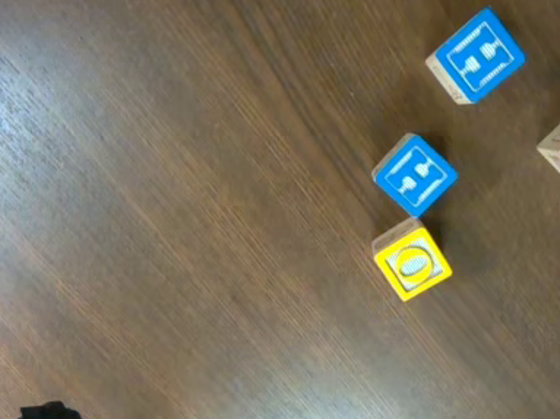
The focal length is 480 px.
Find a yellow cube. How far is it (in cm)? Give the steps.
Position in the image: (408, 257)
Endpoints: (390, 229), (428, 288)
Span in the image = √((428 - 390)² + (288 - 229)²) = 70 px
Physical span ≈ 3.7 cm
Depth = focal length × physical span / span in the image = 480 × 3.7 / 70 = 25.4 cm
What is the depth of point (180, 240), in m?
0.285
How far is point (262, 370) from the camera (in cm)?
30.5
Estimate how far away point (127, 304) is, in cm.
30.0
